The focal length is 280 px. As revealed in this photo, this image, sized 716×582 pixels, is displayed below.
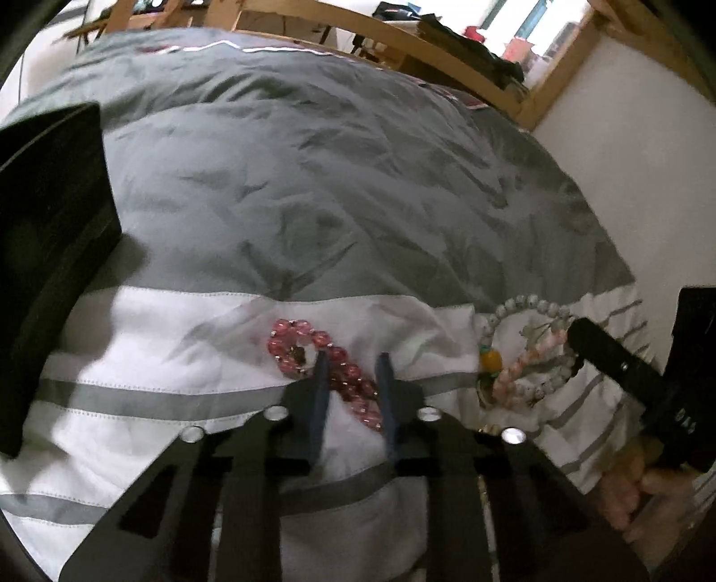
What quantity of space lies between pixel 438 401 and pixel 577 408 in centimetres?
19.0

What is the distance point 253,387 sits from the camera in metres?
0.09

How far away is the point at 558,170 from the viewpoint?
0.51 m

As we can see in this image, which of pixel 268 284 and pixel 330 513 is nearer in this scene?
pixel 330 513

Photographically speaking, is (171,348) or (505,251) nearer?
(171,348)

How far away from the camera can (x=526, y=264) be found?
226 millimetres

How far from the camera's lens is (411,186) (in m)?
0.24

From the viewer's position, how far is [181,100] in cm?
15.0

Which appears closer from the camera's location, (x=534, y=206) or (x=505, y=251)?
(x=505, y=251)

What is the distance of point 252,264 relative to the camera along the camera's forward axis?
116mm

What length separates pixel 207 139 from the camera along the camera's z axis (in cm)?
13.3

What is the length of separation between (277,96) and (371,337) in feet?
0.79

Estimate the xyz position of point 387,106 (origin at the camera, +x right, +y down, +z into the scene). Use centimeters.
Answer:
(4.7, -28.3, 33.7)

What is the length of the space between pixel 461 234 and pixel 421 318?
109 millimetres

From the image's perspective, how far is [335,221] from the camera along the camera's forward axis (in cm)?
14.6

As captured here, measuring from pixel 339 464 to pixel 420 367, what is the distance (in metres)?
0.07

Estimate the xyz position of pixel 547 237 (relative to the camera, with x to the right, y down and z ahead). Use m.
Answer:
(0.248, -0.079, 0.288)
